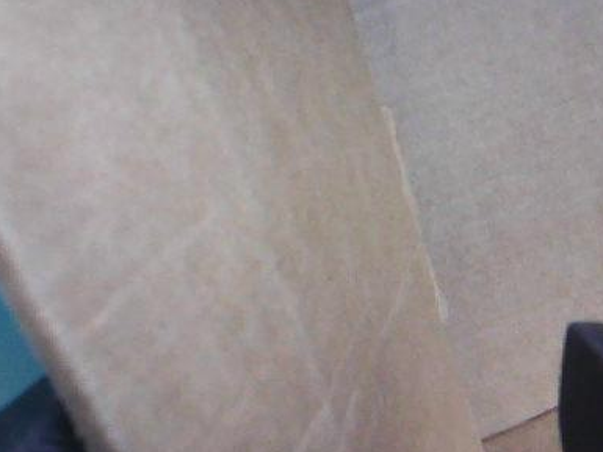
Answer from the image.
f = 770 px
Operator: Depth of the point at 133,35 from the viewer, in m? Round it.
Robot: Approx. 0.11 metres.
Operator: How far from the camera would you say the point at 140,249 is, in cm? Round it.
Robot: Approx. 10 centimetres.
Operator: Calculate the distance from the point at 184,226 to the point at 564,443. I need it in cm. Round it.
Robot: Approx. 7 centimetres.
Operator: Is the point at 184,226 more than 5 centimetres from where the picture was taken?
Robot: Yep.
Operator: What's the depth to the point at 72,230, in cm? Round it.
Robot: Approx. 9 centimetres.
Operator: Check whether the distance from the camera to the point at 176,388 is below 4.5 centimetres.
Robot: Nope.
